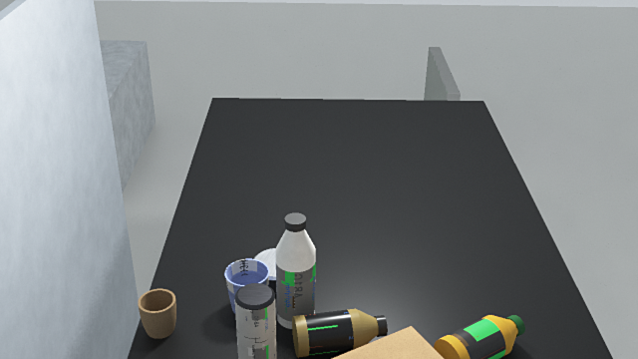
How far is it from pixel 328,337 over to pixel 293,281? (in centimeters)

9.4

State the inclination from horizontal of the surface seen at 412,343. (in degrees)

0

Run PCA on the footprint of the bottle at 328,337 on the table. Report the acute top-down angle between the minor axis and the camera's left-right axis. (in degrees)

79

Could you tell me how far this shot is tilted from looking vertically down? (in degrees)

60

